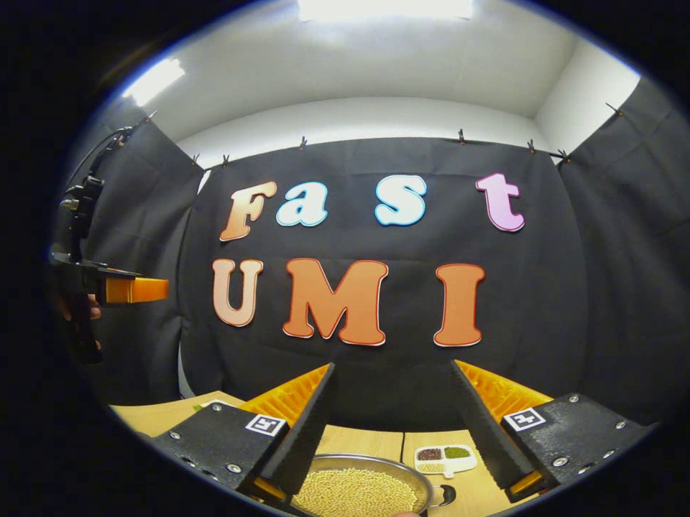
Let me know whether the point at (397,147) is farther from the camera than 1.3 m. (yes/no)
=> No
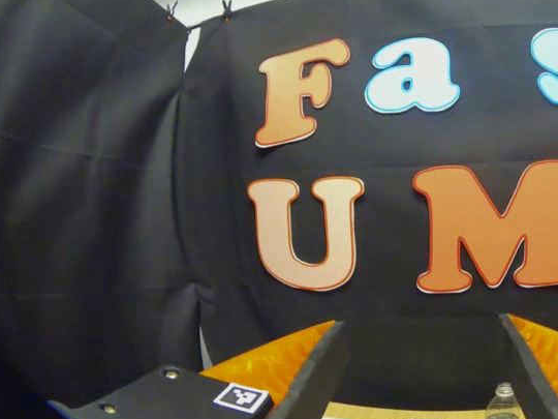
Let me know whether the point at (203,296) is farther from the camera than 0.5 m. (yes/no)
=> Yes
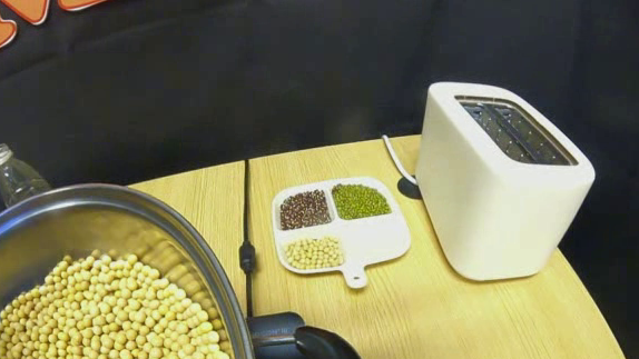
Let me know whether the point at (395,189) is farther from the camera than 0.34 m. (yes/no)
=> Yes
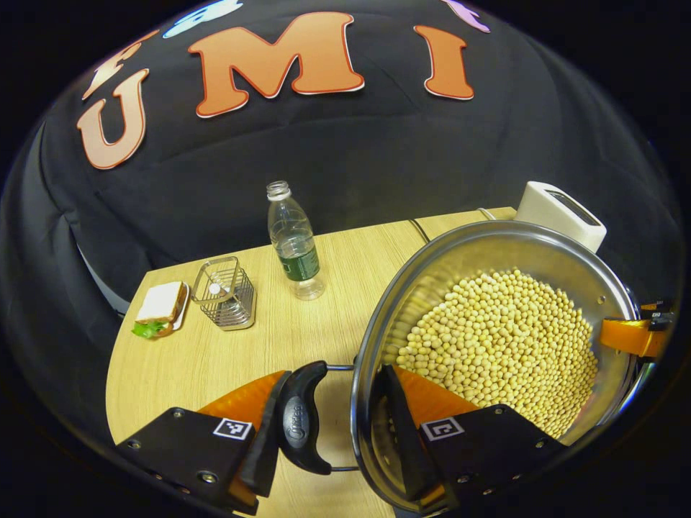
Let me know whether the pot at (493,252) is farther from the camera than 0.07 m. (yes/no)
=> Yes
